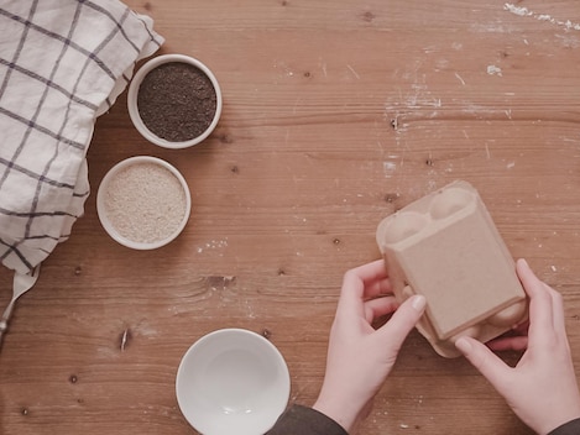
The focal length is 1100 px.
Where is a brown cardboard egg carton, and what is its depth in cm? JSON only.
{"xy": [453, 267], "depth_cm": 98.8}
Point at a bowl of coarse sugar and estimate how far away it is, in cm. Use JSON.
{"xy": [144, 203], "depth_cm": 104.8}
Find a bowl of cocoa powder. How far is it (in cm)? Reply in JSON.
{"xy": [174, 101], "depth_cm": 105.0}
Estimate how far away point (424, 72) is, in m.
1.08
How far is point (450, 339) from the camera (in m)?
1.00
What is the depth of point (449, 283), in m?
0.99
